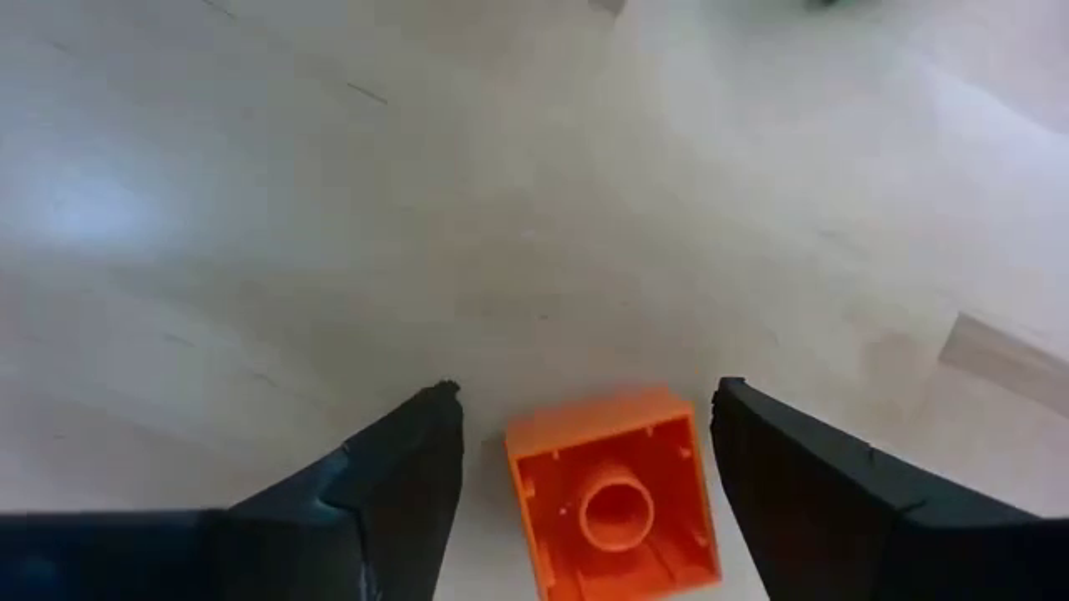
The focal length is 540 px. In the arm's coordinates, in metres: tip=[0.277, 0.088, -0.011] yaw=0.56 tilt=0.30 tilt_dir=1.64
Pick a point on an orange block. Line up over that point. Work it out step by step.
Orange block: pixel (610, 491)
Where the gripper would land: (589, 399)
Gap right in the image ≈ 0.001 m
Gap up in the image ≈ -0.012 m
Image right, in the arm's axes = (cos(yaw), sin(yaw)) = (cos(0.56), sin(0.56)) = (0.847, 0.531)
Image up, in the arm's axes = (-sin(yaw), cos(yaw)) = (-0.531, 0.847)
Move = gap right * image right + gap up * image up = 0.001 * (0.847, 0.531) + (-0.012) * (-0.531, 0.847) = (0.007, -0.010) m
Target = tip + move = (0.277, 0.088) + (0.007, -0.010) = (0.284, 0.078) m
Distance to move = sqrt(0.007^2 + (-0.010)^2) = 0.012 m
Lined up before moving (within 0.02 m)? 0.012 < 0.02, so yes
